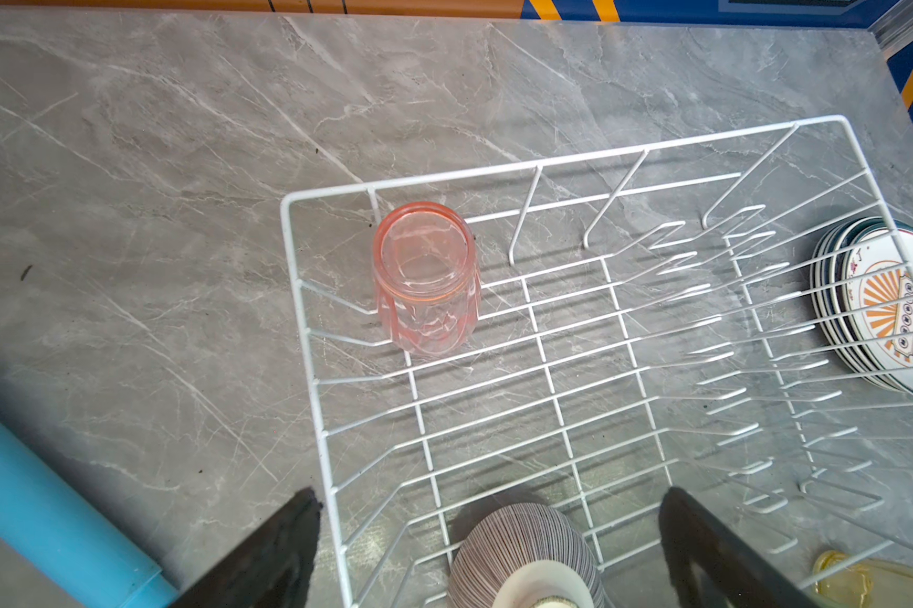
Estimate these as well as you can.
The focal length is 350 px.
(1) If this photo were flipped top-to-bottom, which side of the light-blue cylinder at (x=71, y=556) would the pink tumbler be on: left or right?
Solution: right
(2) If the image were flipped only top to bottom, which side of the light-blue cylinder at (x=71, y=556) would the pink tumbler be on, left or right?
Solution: right
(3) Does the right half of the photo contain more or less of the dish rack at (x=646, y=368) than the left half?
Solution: more
